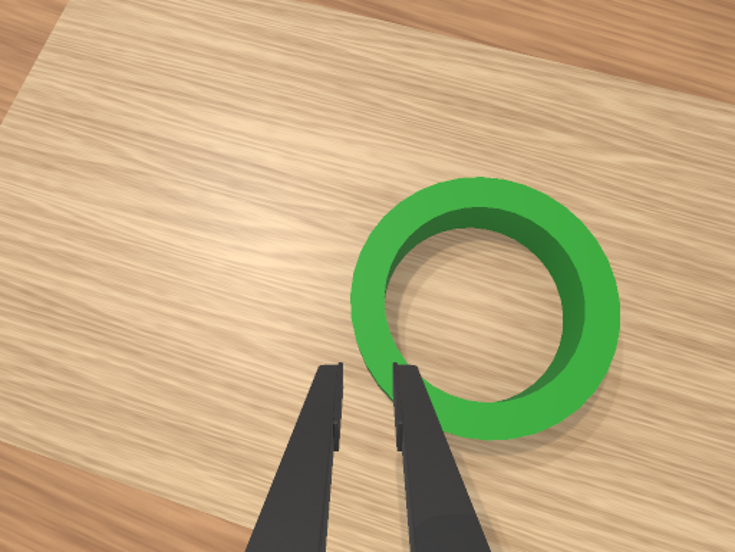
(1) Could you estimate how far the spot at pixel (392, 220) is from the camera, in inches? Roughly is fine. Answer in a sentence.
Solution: The distance from the camera to the spot at pixel (392, 220) comes out to 8 inches.
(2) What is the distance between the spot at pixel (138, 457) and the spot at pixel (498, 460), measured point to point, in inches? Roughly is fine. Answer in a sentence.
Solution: As the crow flies, the spot at pixel (138, 457) to the spot at pixel (498, 460) is 6 inches.
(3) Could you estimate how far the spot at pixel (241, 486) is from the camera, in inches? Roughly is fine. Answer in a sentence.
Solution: The distance between the lens and the spot at pixel (241, 486) is 8 inches.
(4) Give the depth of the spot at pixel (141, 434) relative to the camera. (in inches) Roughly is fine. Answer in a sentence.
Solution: Along the camera's viewing axis, the spot at pixel (141, 434) is 8 inches out.
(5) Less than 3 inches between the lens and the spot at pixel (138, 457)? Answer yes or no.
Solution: no
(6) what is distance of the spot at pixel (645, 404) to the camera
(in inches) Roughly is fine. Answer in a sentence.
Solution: The distance from the camera to the spot at pixel (645, 404) is 8 inches.
